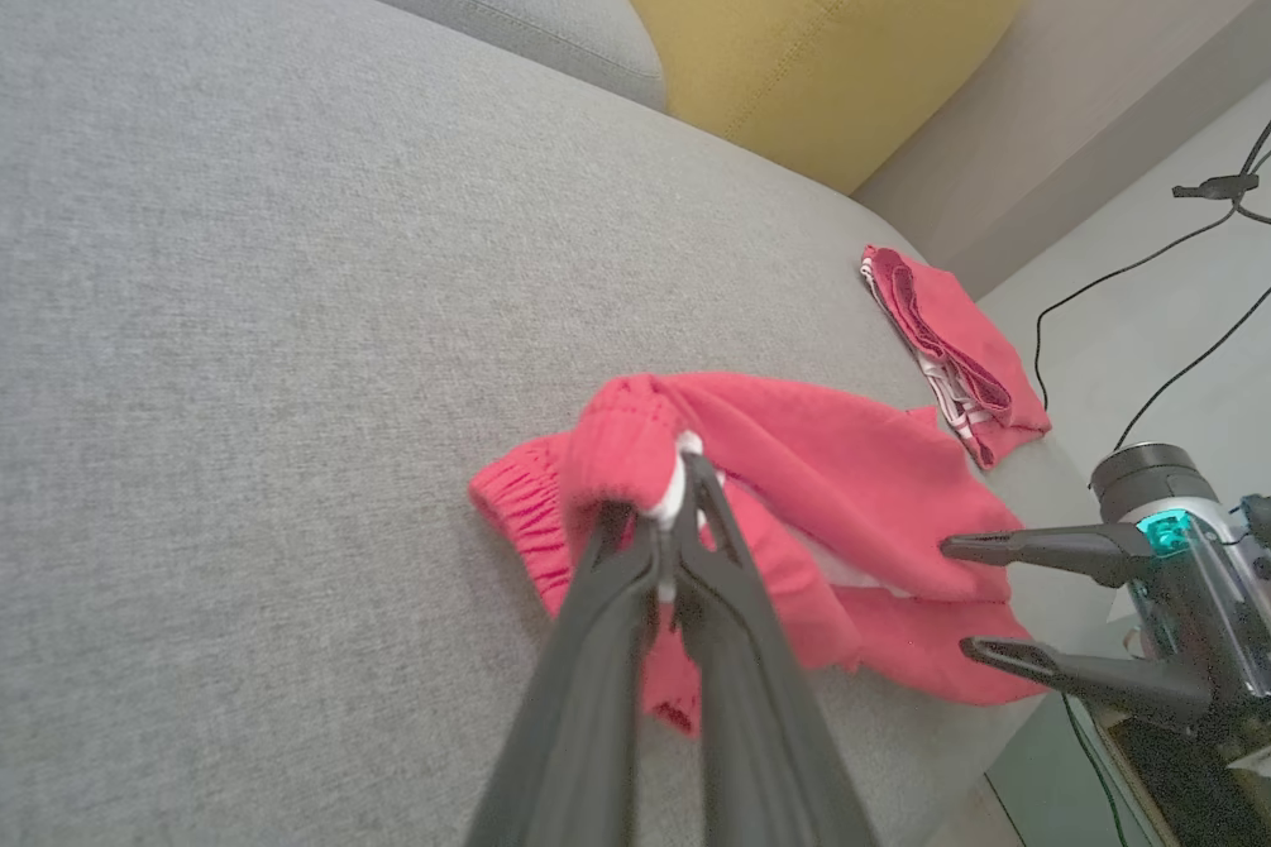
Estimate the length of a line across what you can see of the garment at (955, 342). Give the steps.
Physical size ~ 16.9 cm
Edges: (908, 259), (1015, 447)
Size in pixels = sqrt((1015 - 908)**2 + (447 - 259)**2) = 216 px
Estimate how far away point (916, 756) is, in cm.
27.1
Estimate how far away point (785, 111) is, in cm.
69.0
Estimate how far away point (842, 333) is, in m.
0.407
